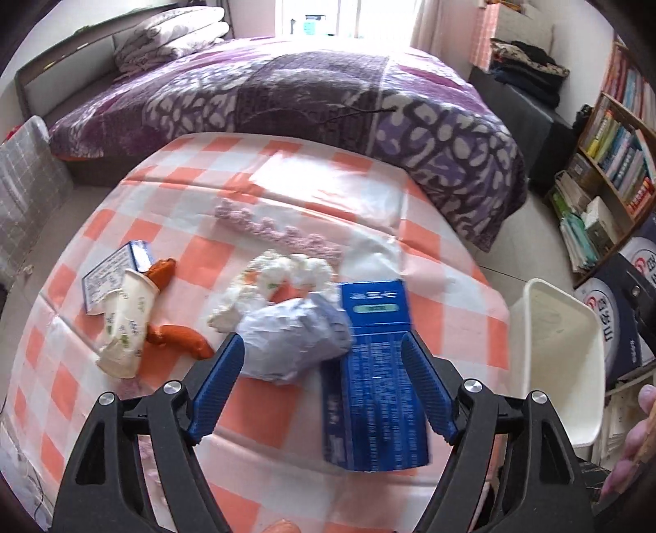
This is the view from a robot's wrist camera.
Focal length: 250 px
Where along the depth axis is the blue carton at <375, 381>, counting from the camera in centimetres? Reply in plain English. Somewhere near 15.8 cm.
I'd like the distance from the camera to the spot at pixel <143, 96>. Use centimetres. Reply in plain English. Maybe 42.3 cm.
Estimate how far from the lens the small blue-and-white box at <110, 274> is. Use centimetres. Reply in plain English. Close to 21.2 cm.
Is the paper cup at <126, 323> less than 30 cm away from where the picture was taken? Yes.
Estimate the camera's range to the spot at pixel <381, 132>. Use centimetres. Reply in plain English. Approximately 36.6 cm.
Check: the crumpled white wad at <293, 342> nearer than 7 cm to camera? No.
